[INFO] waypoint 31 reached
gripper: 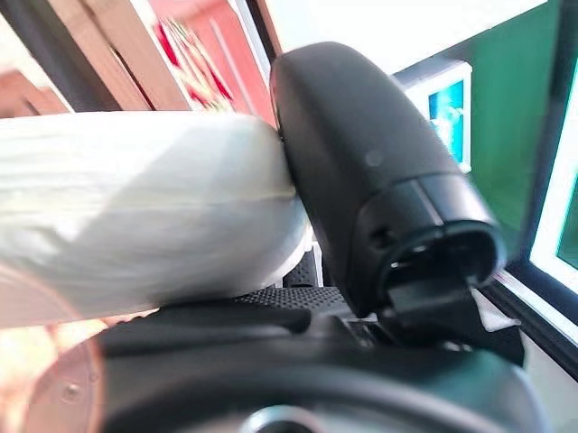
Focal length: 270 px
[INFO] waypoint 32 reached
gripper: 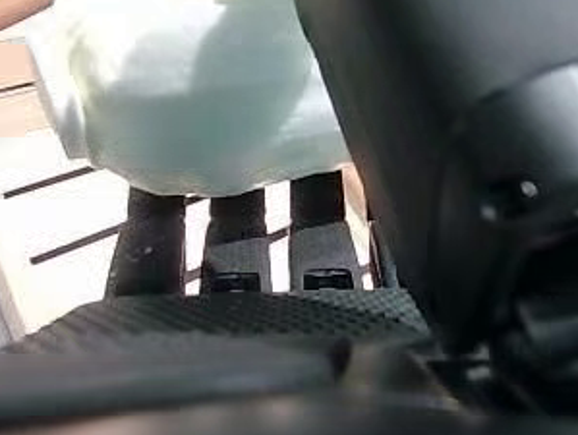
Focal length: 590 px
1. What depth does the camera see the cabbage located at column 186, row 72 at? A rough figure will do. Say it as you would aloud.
Eleven centimetres.
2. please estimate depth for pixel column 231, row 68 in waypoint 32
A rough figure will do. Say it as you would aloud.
Eleven centimetres.
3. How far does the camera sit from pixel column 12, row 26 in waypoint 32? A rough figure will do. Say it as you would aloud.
Fifty-six centimetres.
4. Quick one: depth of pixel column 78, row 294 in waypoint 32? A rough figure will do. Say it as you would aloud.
Fifty-two centimetres.
